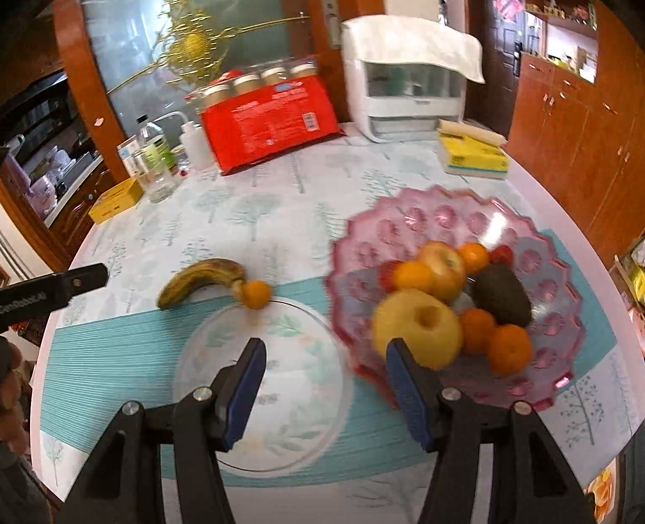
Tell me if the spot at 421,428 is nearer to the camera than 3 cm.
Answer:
no
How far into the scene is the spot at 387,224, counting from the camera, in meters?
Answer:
0.288 m
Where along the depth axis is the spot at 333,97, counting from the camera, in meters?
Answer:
0.572 m
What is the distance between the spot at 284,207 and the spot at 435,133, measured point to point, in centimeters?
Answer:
40.6 cm
